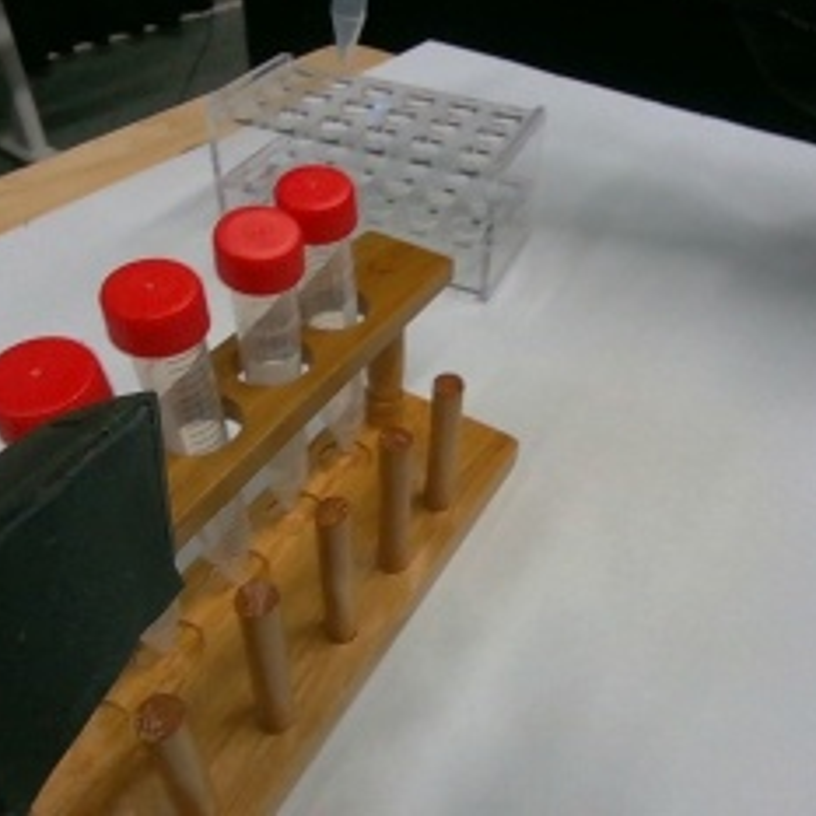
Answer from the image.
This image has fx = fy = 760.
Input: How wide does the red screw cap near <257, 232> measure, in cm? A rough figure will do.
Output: 2 cm
